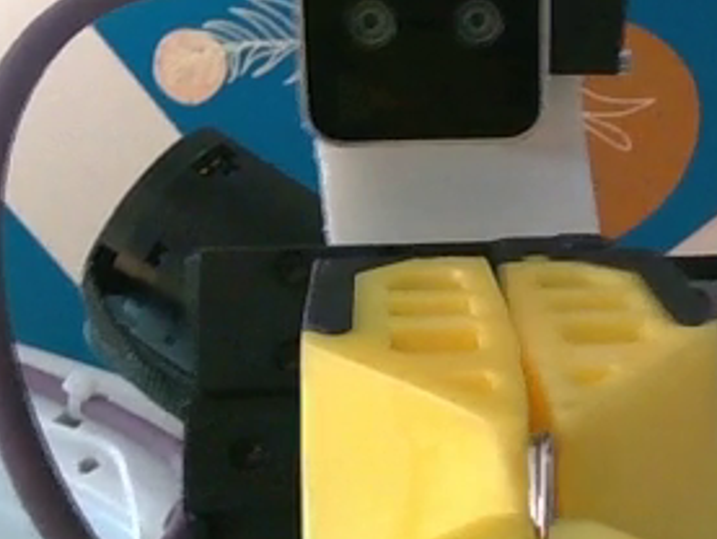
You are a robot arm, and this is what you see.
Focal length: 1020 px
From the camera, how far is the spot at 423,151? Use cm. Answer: The spot at 423,151 has a depth from the camera of 18.1 cm.
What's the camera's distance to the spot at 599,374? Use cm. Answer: In camera coordinates, the spot at 599,374 has a depth of 10.8 cm.
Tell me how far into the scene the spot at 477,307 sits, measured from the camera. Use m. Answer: In this image, the depth of the spot at 477,307 is roughly 0.131 m.
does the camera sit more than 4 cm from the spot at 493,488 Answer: Yes
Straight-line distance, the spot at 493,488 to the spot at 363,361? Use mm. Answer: The spot at 363,361 lies at a distance from the spot at 493,488 of about 23 mm.
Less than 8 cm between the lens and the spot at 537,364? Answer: No
